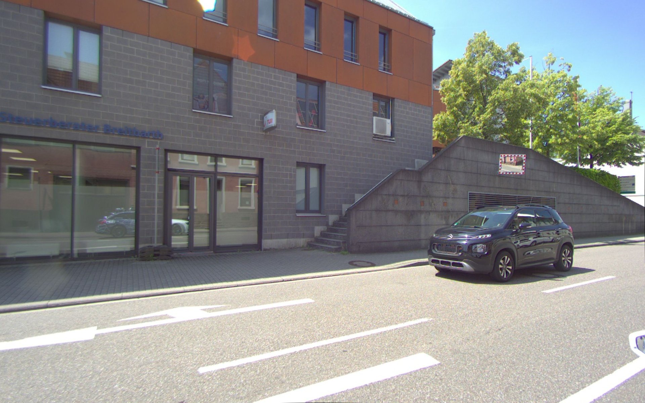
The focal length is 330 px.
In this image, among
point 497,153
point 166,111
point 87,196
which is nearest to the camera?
point 87,196

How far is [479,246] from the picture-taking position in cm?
730

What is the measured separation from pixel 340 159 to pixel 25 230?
9.41m

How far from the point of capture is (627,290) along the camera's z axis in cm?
590

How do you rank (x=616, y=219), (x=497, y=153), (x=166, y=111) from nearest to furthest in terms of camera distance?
1. (x=166, y=111)
2. (x=497, y=153)
3. (x=616, y=219)

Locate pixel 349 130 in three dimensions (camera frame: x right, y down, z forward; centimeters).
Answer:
(95, -275, 1285)

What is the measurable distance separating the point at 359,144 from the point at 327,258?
5.64 meters

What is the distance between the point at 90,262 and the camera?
7.87 m

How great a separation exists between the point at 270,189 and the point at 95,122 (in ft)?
16.7

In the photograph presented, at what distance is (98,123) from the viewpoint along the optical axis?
862 cm

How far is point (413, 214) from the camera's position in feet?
38.7

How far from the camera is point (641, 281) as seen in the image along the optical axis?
6621mm

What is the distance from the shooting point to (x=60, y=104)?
8229 mm

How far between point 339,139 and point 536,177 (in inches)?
415

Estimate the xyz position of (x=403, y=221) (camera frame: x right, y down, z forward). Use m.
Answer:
(2.75, 0.59, 11.56)

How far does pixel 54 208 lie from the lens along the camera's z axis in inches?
330

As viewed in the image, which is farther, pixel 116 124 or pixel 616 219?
pixel 616 219

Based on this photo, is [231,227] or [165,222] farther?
[231,227]

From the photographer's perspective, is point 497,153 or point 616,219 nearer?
point 497,153

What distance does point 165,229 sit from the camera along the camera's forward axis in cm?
966

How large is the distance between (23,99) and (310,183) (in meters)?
8.16

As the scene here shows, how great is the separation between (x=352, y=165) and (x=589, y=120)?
22854mm

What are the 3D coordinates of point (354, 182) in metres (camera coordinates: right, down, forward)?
(1.14, -0.80, 12.97)
